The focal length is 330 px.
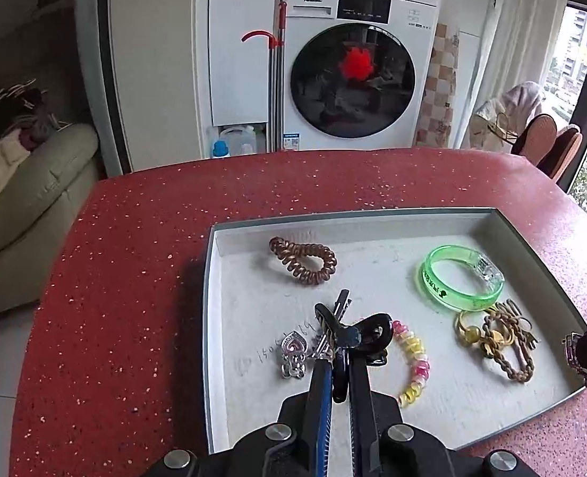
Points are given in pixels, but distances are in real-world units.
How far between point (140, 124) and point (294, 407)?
1061mm

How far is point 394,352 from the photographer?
0.21 meters

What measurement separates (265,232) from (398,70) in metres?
1.17

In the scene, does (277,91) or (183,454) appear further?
(277,91)

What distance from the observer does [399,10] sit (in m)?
0.99

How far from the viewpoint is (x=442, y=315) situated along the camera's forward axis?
0.24 m

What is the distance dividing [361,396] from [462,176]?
0.44m

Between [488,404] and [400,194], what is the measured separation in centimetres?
26.8

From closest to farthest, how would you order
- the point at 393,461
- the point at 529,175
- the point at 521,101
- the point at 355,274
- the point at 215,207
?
the point at 393,461, the point at 355,274, the point at 215,207, the point at 529,175, the point at 521,101

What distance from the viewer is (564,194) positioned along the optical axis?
42.6 cm

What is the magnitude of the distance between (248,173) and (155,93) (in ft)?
2.26

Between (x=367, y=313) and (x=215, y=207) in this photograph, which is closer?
(x=367, y=313)

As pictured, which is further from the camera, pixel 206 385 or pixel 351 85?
pixel 351 85

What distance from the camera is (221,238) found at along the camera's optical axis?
0.28 metres

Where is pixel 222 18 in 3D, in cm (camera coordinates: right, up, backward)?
(-28.9, 82.1, -99.9)

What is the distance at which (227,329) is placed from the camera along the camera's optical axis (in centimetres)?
23.5

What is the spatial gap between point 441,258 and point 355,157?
0.23 m

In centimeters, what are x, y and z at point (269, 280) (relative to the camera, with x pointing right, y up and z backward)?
(-2.0, -3.5, -27.1)

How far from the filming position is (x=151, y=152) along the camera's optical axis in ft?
3.28

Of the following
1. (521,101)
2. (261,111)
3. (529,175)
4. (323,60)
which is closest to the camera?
(529,175)

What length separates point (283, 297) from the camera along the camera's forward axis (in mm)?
257

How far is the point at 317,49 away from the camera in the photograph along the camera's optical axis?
3.545 feet

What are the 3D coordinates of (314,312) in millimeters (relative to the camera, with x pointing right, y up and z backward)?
(15, -56, -243)
